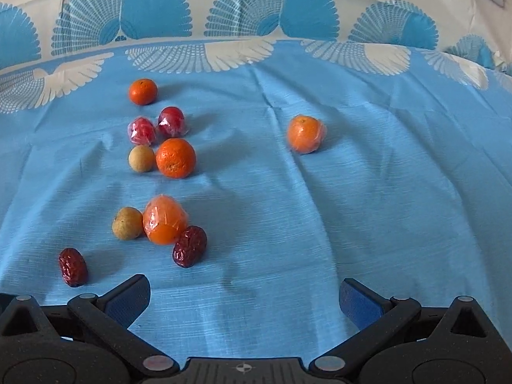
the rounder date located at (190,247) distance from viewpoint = 7.9 inches.
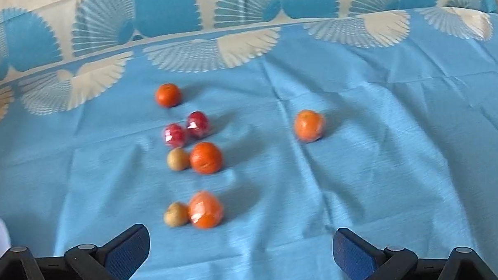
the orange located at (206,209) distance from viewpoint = 11.7 inches.
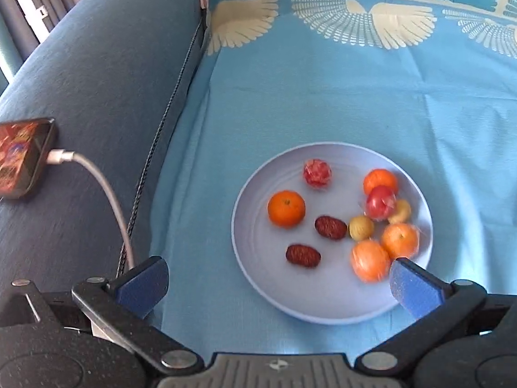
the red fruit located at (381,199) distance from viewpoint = 12.5 inches.
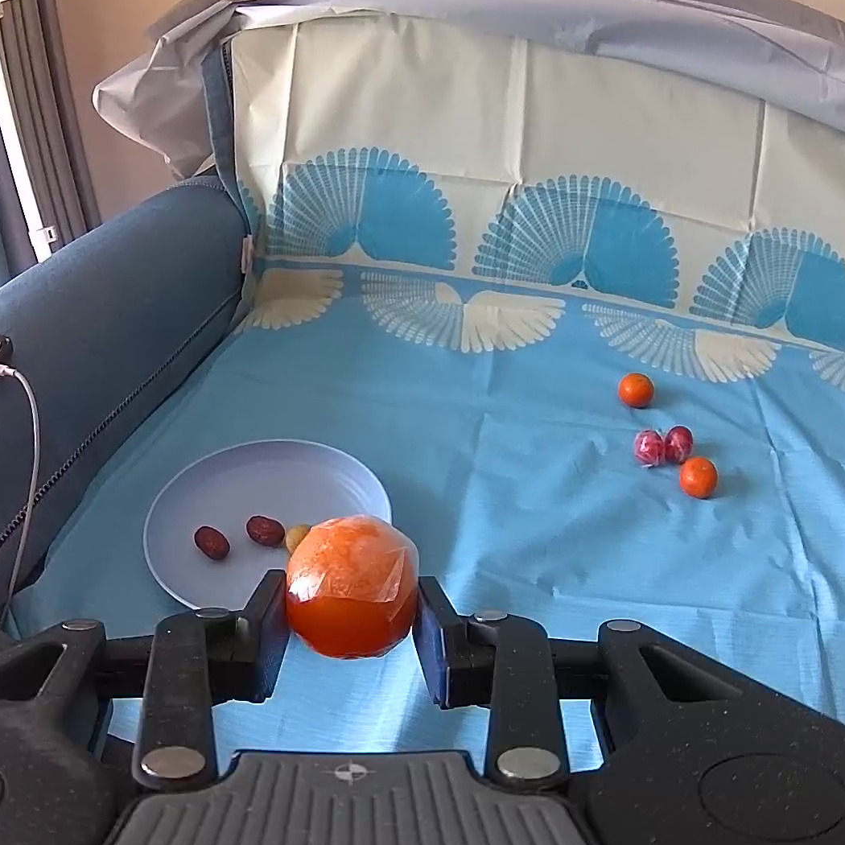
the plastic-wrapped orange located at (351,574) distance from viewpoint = 4.9 inches.
